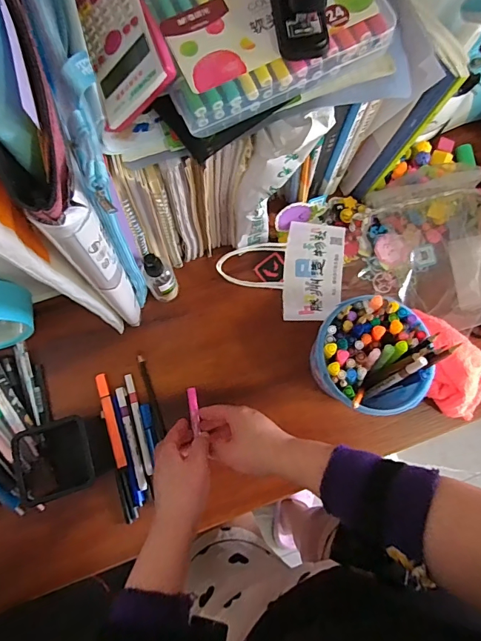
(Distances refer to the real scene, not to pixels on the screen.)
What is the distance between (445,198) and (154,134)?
447 mm

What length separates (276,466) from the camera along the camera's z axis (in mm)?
434

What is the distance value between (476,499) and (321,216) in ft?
1.402

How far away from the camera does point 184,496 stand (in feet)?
1.417

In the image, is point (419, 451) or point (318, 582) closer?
point (318, 582)

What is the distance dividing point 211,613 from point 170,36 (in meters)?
0.657

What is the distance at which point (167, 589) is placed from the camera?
38.3 cm

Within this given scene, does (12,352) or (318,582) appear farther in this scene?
(12,352)

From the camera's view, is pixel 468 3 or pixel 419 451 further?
pixel 419 451

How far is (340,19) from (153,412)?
0.494 meters

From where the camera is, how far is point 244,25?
1.038 ft

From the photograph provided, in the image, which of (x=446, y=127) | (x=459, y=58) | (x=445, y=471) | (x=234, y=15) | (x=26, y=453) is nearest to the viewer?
(x=234, y=15)

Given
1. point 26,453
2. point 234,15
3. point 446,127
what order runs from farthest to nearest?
point 446,127 > point 26,453 > point 234,15

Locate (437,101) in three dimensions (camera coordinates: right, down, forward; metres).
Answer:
(0.208, -0.230, 0.418)

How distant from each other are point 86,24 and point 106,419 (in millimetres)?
450

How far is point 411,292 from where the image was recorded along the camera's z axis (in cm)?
61.0

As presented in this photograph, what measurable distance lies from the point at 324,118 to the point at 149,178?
0.166 m

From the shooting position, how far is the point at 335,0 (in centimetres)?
31.6

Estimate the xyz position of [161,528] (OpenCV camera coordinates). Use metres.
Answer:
(-0.074, 0.195, 0.413)

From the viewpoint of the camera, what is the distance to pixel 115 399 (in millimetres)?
578

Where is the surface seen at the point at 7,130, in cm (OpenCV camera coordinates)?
(-13.7, -11.2, 23.7)

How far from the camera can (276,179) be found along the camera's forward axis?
0.407 m

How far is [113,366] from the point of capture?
59.2cm
